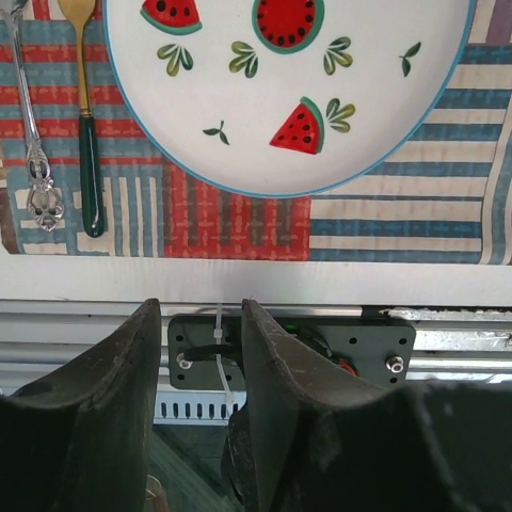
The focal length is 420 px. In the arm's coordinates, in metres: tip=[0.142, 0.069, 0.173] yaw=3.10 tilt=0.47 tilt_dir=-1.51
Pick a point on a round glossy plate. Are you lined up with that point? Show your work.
Round glossy plate: at (277, 98)
Going straight down, the gripper lands at: (214, 194)
Offset right in the picture ≈ 0.040 m
Offset up in the picture ≈ 0.064 m
Picture right, in the arm's axes = (cos(yaw), sin(yaw)) = (cos(3.10), sin(3.10)) = (-0.999, 0.042)
Picture up, in the arm's axes = (-sin(yaw), cos(yaw)) = (-0.042, -0.999)
Move = offset right × picture right + offset up × picture up = 0.040 × (-0.999, 0.042) + 0.064 × (-0.042, -0.999) = (-0.043, -0.062) m
Goal = tip + move = (0.142, 0.069) + (-0.043, -0.062) = (0.099, 0.007) m
Length of the move = √((-0.043)² + (-0.062)²) = 0.075 m
Lined up (within 0.02 m)? 0.075 ≥ 0.02, so no
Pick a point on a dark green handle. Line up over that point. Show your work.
Dark green handle: at (90, 164)
Going straight down, the gripper lands at: (214, 194)
Offset right in the picture ≈ -0.084 m
Offset up in the picture ≈ 0.024 m
Picture right, in the arm's axes = (cos(yaw), sin(yaw)) = (cos(3.10), sin(3.10)) = (-0.999, 0.042)
Picture up, in the arm's axes = (-sin(yaw), cos(yaw)) = (-0.042, -0.999)
Move = offset right × picture right + offset up × picture up = -0.084 × (-0.999, 0.042) + 0.024 × (-0.042, -0.999) = (0.083, -0.028) m
Goal = tip + move = (0.142, 0.069) + (0.083, -0.028) = (0.225, 0.041) m
Length of the move = √(0.083² + (-0.028)²) = 0.088 m
Already lined up (within 0.02 m)? 0.088 ≥ 0.02, so no
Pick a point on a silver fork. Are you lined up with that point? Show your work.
Silver fork: at (45, 207)
Going straight down, the gripper lands at: (214, 194)
Offset right in the picture ≈ -0.122 m
Offset up in the picture ≈ -0.008 m
Picture right, in the arm's axes = (cos(yaw), sin(yaw)) = (cos(3.10), sin(3.10)) = (-0.999, 0.042)
Picture up, in the arm's axes = (-sin(yaw), cos(yaw)) = (-0.042, -0.999)
Move = offset right × picture right + offset up × picture up = -0.122 × (-0.999, 0.042) + (-0.008) × (-0.042, -0.999) = (0.122, 0.003) m
Goal = tip + move = (0.142, 0.069) + (0.122, 0.003) = (0.264, 0.072) m
Length of the move = √(0.122² + 0.003²) = 0.122 m
Lined up (within 0.02 m)? 0.122 ≥ 0.02, so no
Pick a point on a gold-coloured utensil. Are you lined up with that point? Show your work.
Gold-coloured utensil: at (92, 205)
Going straight down, the gripper lands at: (214, 194)
Offset right in the picture ≈ -0.086 m
Offset up in the picture ≈ -0.005 m
Picture right, in the arm's axes = (cos(yaw), sin(yaw)) = (cos(3.10), sin(3.10)) = (-0.999, 0.042)
Picture up, in the arm's axes = (-sin(yaw), cos(yaw)) = (-0.042, -0.999)
Move = offset right × picture right + offset up × picture up = -0.086 × (-0.999, 0.042) + (-0.005) × (-0.042, -0.999) = (0.086, 0.001) m
Goal = tip + move = (0.142, 0.069) + (0.086, 0.001) = (0.228, 0.070) m
Length of the move = √(0.086² + 0.001²) = 0.086 m
Lined up (within 0.02 m)? 0.086 ≥ 0.02, so no
